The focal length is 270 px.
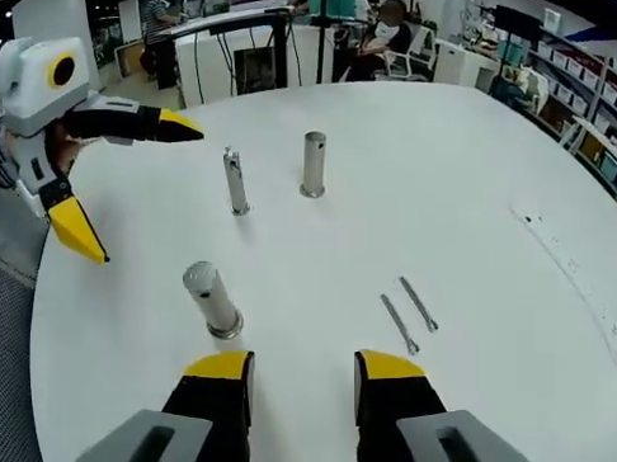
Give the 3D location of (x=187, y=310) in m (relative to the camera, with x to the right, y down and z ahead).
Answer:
(-0.091, 0.060, 0.183)

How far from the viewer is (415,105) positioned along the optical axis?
0.49 meters

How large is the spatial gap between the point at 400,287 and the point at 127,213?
283 mm

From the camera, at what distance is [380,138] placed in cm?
37.1

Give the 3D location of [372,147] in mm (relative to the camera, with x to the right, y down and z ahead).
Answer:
(89, -113, 350)

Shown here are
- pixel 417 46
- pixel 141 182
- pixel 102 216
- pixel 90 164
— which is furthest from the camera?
pixel 417 46

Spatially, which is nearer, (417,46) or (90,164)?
(90,164)

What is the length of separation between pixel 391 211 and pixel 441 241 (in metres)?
0.06

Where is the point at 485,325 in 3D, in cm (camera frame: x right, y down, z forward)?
(15.1, 7.8, 18.1)

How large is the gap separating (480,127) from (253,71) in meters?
2.22

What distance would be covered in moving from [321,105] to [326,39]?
1731 millimetres

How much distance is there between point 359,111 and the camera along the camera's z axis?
43.9cm

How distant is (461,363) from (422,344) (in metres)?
0.04

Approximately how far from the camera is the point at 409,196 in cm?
28.4

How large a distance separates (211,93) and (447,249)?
6.626 ft

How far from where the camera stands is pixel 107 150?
34.5 cm

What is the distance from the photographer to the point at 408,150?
1.159 feet

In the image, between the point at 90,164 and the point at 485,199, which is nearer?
the point at 485,199

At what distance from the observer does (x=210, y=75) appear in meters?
1.63

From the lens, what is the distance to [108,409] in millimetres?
119

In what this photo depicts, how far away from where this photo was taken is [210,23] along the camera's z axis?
361 millimetres

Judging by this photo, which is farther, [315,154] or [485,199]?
[485,199]

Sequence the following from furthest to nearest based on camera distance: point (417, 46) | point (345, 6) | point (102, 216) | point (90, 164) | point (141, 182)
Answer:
point (417, 46)
point (345, 6)
point (90, 164)
point (141, 182)
point (102, 216)
